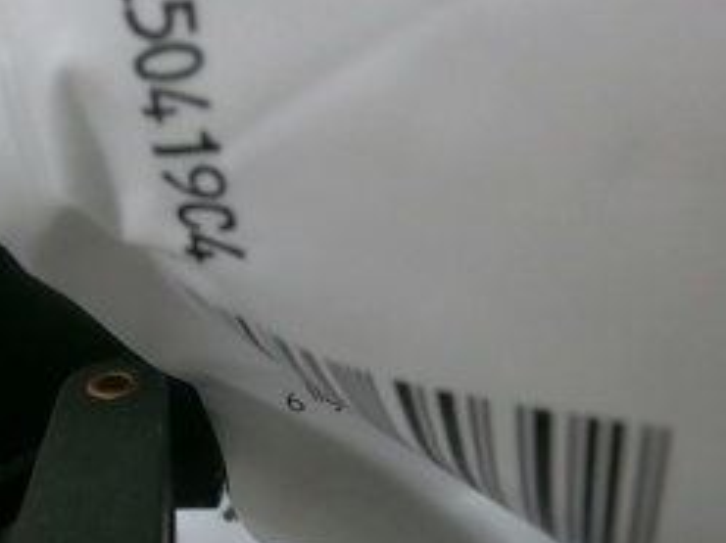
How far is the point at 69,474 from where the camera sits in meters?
0.070

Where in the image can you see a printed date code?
[166,68]

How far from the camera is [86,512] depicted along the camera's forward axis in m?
0.066

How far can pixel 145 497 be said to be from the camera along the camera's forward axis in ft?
0.226

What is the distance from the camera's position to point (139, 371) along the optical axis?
89 millimetres

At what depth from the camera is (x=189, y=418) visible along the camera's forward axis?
9.0 centimetres

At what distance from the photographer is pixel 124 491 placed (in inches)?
2.72
